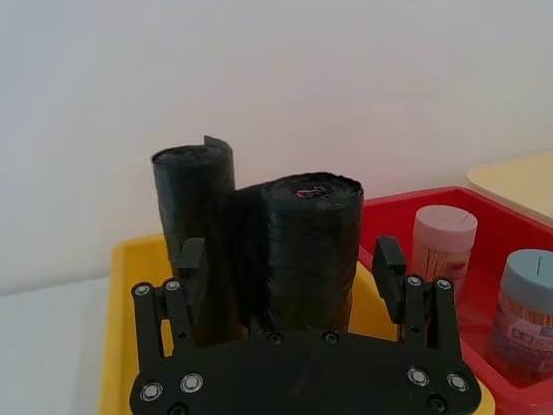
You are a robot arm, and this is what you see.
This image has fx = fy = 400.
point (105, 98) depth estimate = 34.7 cm
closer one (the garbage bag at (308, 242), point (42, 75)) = the garbage bag at (308, 242)
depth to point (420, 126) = 45.9 cm
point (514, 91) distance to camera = 48.8 cm
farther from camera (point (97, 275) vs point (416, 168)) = point (416, 168)
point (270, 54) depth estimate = 37.5 cm
